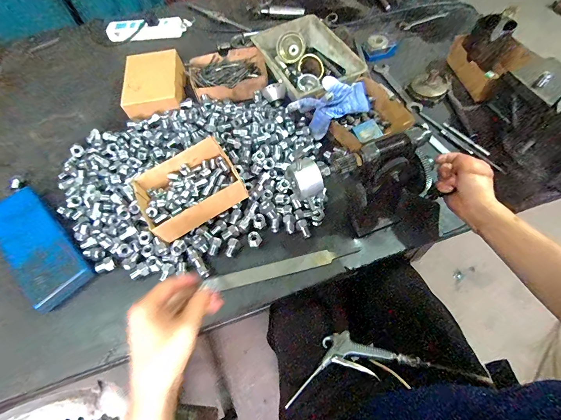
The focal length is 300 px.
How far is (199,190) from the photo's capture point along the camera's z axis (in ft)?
1.58

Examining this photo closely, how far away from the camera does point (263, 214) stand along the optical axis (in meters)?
0.50

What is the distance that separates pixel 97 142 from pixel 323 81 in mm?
475

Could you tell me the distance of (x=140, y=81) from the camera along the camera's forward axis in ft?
2.21

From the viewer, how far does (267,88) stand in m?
0.66

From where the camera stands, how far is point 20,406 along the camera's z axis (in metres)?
0.42

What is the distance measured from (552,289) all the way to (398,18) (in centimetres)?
80.9

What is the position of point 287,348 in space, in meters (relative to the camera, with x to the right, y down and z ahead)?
(0.013, 0.266, 0.565)

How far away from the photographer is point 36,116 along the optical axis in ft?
2.50

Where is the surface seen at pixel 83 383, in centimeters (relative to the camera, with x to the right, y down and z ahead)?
(-28.3, 24.9, 42.3)

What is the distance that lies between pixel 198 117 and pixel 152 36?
42.5cm

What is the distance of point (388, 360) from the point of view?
0.51 meters

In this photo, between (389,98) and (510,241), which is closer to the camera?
(510,241)

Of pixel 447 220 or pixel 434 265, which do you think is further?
pixel 434 265

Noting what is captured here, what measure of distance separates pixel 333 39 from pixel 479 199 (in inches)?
19.51

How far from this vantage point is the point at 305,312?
59.3cm

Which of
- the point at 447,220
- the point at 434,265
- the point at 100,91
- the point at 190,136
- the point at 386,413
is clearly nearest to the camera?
the point at 386,413

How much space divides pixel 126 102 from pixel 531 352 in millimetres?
1402

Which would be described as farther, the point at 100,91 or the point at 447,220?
the point at 100,91

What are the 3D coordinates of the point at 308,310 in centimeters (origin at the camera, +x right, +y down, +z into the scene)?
(5.7, 20.3, 59.6)

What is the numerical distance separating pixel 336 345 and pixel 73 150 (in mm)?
644

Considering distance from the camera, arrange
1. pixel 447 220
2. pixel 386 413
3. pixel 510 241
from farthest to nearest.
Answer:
pixel 447 220 → pixel 386 413 → pixel 510 241

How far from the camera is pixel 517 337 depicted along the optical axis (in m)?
1.00
